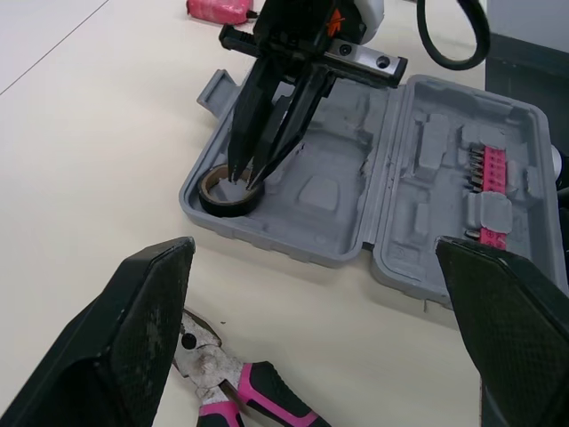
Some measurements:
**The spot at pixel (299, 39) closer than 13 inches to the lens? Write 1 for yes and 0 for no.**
1

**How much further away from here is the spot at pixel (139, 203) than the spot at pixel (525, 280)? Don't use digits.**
seven inches

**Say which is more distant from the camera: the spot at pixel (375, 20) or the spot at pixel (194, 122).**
the spot at pixel (194, 122)

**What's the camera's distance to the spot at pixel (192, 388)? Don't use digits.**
seven inches

